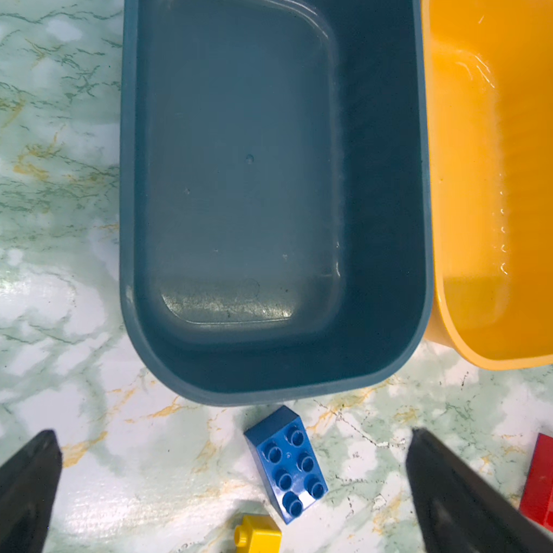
Reading the photo as a north-up map, which of the blue lego at [282, 451] or the small yellow lego at [258, 535] would you reach first when walking in from its northern edge?
the blue lego
If this image loads line by line from the top down, which of the small yellow lego at [258, 535] or the blue lego at [282, 451] appears on screen first?
the blue lego
